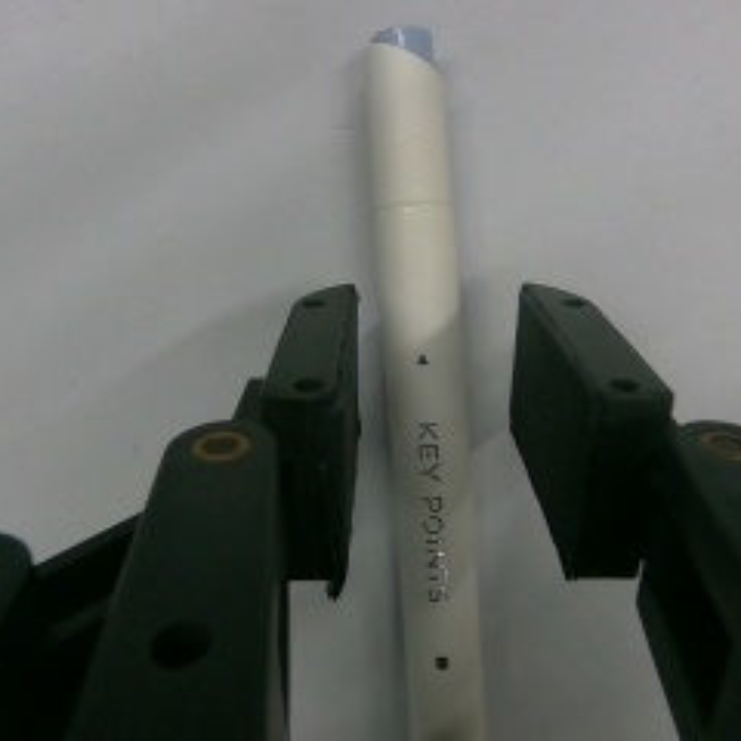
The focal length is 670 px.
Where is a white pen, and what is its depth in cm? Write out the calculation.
Location: (409, 112)
Opposite edges: (388, 387), (462, 382)
Size in the image = sqrt((462 - 388)**2 + (387 - 382)**2) = 74 px
True size ~ 1.2 cm
Distance from the camera = focal length * true size / size in the image = 670 * 1.2 / 74 = 10.9 cm
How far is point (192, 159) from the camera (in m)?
0.123
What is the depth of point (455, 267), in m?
0.113
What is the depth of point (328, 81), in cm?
12.1
